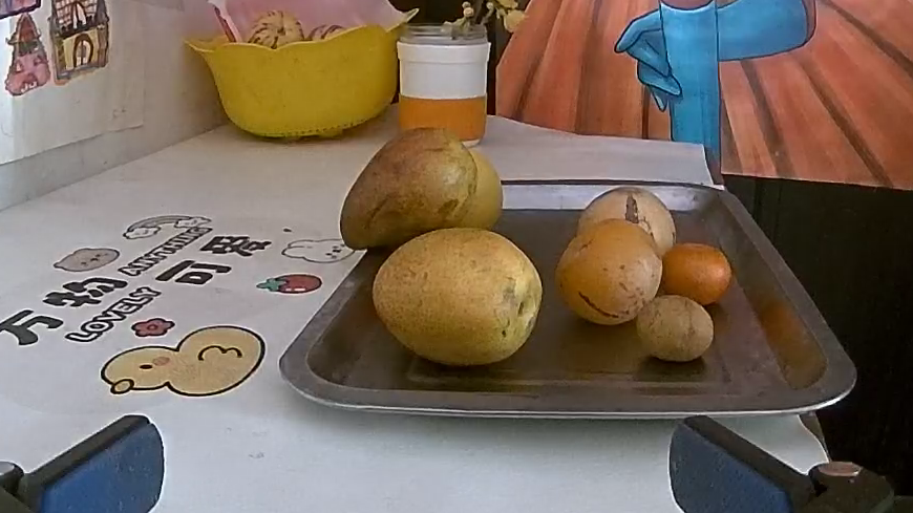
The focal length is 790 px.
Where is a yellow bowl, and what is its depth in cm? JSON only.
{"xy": [303, 84], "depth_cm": 66.7}
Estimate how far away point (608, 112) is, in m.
0.993
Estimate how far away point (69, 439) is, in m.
0.241
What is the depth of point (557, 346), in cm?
31.0
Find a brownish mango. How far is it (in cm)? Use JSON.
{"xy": [410, 189], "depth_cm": 36.7}
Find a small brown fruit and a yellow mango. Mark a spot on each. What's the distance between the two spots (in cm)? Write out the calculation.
Small brown fruit: pixel (676, 327), depth ≈ 28.0 cm
Yellow mango: pixel (458, 296), depth ≈ 27.4 cm
Gap in the image plane ≈ 8.3 cm
Depth gap = 28.0 - 27.4 = 0.6 cm
Total distance = sqrt(gap in the image plane^2 + depth gap^2) = sqrt(8.3^2 + 0.6^2) = 8.3 cm
